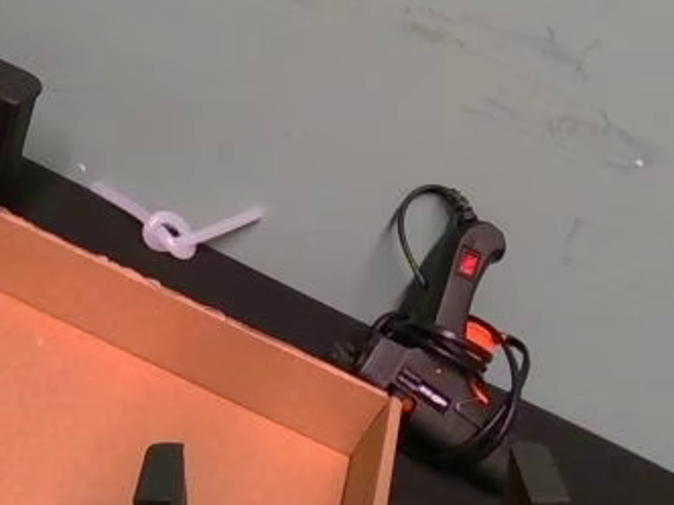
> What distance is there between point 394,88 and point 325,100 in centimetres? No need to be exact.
roughly 4 centimeters
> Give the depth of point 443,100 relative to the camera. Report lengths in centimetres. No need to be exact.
roughly 39 centimeters
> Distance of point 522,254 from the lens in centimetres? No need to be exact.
roughly 42 centimeters
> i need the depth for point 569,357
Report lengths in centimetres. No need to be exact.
roughly 44 centimeters
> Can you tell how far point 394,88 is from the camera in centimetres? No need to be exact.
roughly 39 centimeters
